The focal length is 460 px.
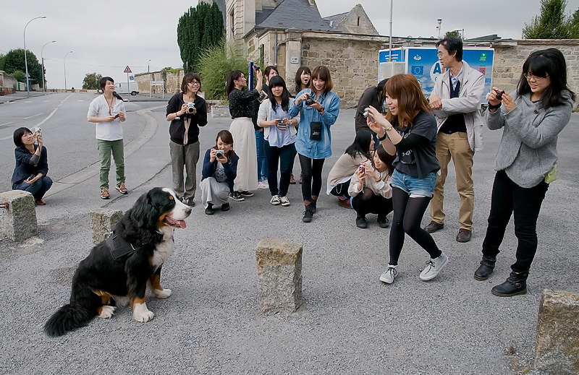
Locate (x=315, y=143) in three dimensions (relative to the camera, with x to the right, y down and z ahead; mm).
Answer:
(329, -565, 5863)

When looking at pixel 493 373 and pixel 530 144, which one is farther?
pixel 530 144

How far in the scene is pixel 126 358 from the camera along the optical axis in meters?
3.06

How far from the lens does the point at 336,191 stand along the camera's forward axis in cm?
668

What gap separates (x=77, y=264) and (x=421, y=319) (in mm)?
3344

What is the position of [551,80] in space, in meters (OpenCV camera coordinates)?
(2.01, -0.82, 3.52)

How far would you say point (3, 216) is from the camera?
16.9ft

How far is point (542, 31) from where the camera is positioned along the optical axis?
3428 cm

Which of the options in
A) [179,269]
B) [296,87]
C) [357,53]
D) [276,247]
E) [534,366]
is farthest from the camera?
[357,53]

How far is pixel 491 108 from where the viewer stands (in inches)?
153

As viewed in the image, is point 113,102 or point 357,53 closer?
point 113,102

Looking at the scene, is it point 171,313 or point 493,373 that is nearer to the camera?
point 493,373

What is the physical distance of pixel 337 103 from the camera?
5.96 metres

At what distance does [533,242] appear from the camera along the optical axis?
12.3 ft

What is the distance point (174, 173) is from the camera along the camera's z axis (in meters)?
6.78

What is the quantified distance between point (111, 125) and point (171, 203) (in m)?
4.22

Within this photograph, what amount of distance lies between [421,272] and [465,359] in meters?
1.30

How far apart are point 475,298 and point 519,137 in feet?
4.54

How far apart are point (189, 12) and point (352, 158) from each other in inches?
1265

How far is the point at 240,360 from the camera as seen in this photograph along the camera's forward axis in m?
3.03

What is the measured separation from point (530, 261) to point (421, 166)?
118cm

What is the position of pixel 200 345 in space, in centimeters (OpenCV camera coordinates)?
(-63, 111, 321)

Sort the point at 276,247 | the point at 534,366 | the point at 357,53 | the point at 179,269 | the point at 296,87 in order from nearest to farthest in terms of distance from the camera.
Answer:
the point at 534,366
the point at 276,247
the point at 179,269
the point at 296,87
the point at 357,53
